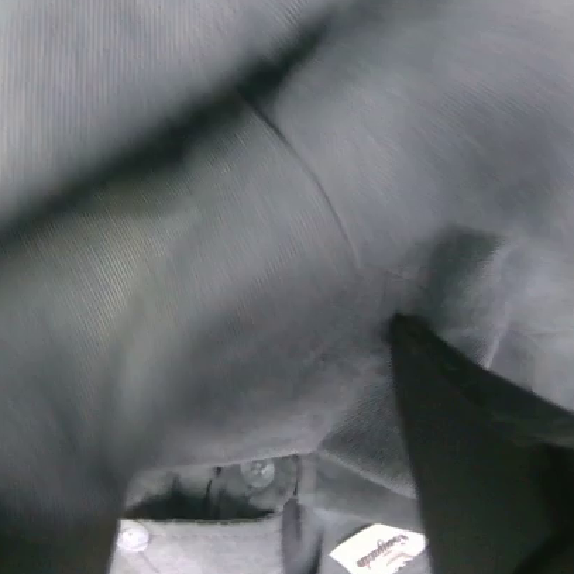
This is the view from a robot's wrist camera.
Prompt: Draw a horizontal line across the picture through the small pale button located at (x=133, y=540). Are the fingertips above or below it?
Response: Above.

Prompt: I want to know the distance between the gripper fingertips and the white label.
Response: 9.5 cm.

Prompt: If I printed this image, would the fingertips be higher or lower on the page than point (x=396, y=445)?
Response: Higher.

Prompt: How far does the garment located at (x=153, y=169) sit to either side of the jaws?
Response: Left 2.8 cm.

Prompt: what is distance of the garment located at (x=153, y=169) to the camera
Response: 13.4 cm.

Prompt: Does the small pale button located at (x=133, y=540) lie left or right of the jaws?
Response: Left.

